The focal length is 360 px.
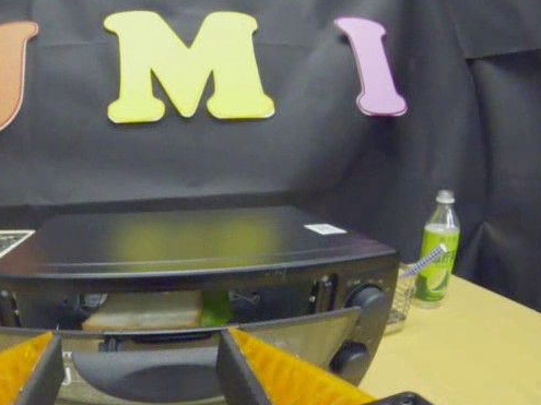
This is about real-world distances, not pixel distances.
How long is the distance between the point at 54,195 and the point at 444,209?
2.245 ft

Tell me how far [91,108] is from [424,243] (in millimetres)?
670

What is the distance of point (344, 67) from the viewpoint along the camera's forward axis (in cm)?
82.5

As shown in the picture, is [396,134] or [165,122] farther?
[396,134]

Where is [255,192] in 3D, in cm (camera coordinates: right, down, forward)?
(-3.0, -2.2, 72.3)

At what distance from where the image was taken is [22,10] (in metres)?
0.562

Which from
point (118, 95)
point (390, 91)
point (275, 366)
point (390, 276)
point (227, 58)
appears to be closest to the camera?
point (275, 366)

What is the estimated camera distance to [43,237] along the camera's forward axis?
11.03 inches

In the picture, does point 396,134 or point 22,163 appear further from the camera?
point 396,134

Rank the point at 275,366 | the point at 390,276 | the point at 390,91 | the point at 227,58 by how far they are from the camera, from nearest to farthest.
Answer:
the point at 275,366
the point at 390,276
the point at 227,58
the point at 390,91

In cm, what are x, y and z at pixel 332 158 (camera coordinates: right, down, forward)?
(14.4, -10.9, 79.3)

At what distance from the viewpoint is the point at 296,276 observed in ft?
0.832

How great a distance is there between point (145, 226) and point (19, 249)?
132 millimetres

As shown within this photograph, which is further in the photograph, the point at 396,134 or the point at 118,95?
the point at 396,134

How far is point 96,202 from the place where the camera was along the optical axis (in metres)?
0.608

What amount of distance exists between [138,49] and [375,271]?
685 mm

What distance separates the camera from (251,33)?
77.2cm

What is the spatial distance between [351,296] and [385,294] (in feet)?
0.102

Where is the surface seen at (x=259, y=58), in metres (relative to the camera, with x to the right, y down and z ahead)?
(-0.002, -0.377, 0.771)

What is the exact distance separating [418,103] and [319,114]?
352mm

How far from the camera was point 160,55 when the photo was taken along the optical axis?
686mm

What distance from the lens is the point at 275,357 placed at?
0.419 feet

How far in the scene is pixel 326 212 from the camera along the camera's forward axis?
0.798 meters
